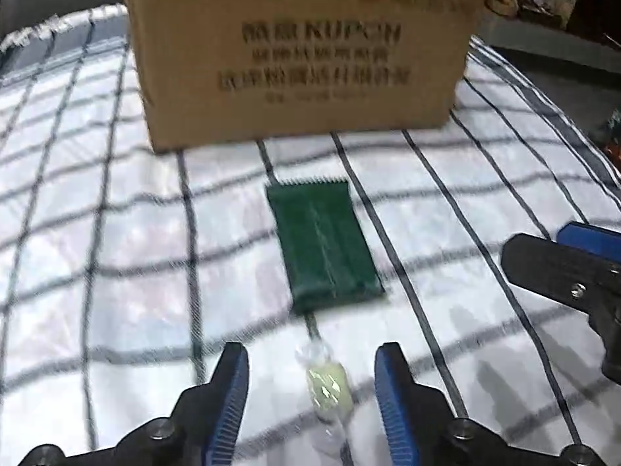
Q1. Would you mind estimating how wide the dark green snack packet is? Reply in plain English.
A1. 4.7 centimetres

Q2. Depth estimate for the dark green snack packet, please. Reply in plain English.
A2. The depth is 21.2 centimetres.

